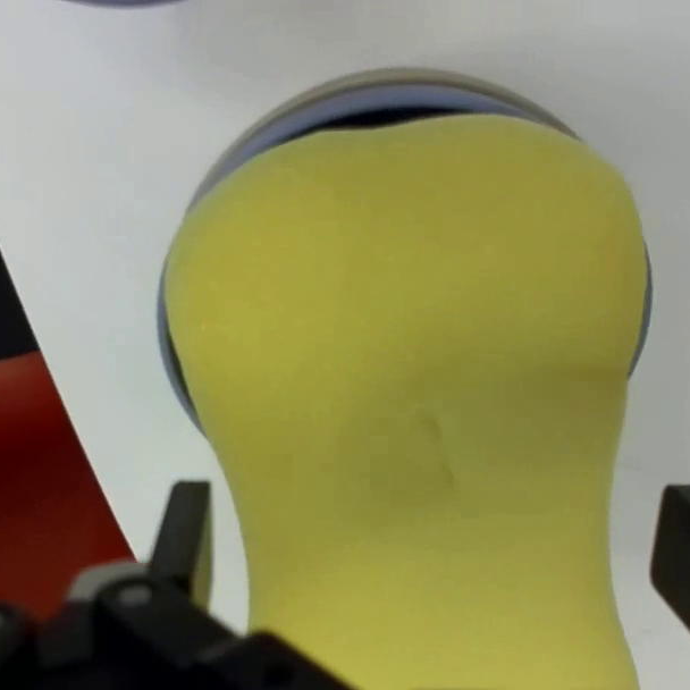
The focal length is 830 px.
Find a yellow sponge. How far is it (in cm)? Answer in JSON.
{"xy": [407, 285], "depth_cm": 20.4}
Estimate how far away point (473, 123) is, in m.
0.189
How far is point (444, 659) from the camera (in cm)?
23.7
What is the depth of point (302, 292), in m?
0.206
